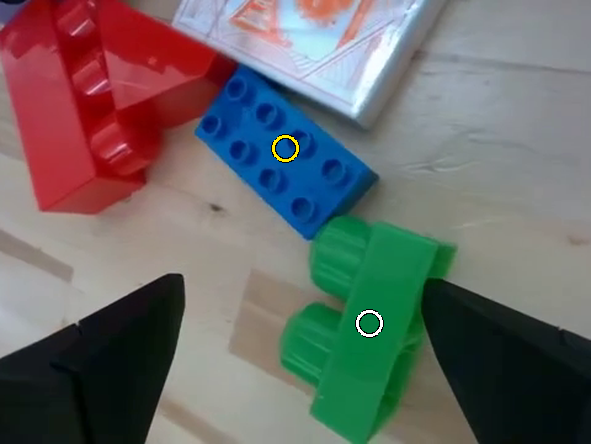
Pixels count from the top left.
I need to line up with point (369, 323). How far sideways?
Right by 0.8 inches
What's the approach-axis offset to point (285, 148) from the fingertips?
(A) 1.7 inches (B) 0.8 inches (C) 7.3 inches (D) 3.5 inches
(A)
